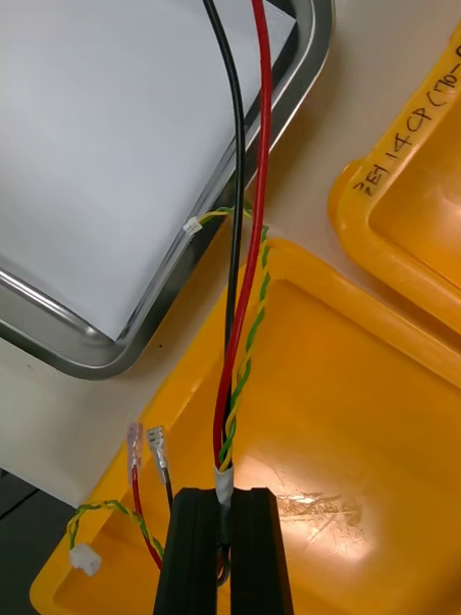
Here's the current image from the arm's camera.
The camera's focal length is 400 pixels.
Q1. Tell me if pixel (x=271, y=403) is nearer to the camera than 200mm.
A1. no

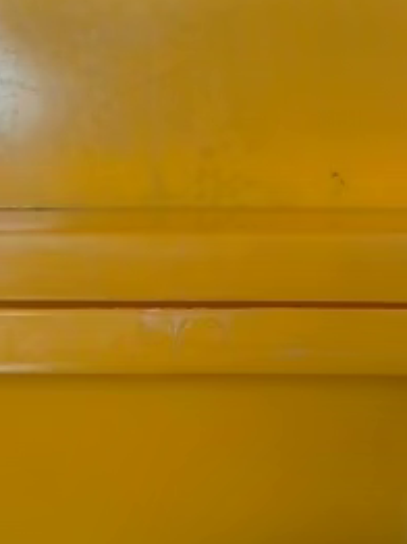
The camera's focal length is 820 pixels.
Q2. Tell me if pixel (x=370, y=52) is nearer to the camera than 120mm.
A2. no

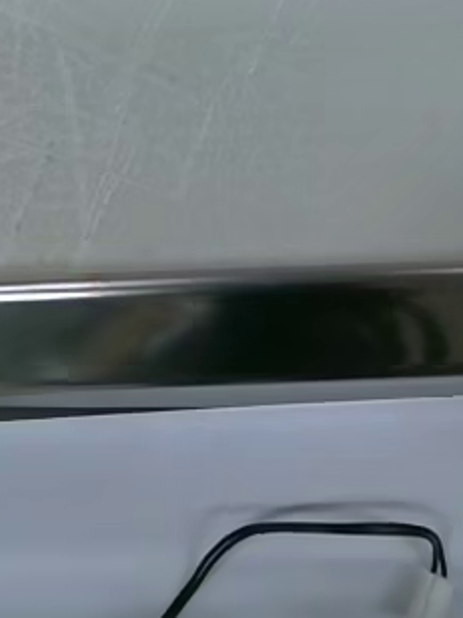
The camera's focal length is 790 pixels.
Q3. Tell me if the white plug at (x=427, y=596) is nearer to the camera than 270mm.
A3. yes

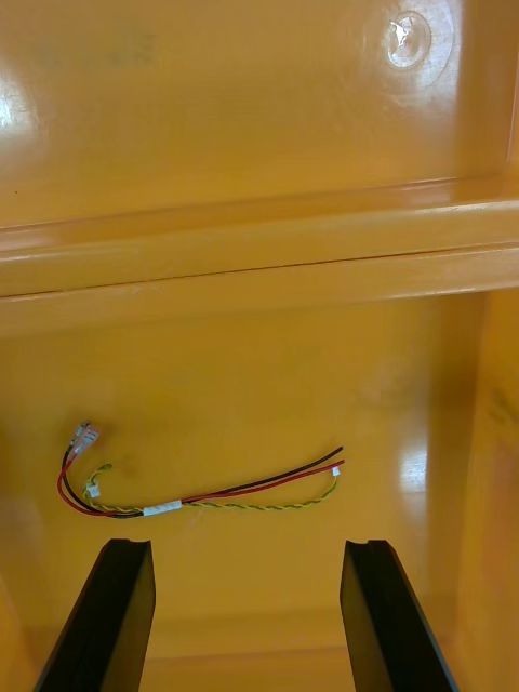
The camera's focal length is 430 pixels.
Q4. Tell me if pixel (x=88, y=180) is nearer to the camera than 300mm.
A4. yes

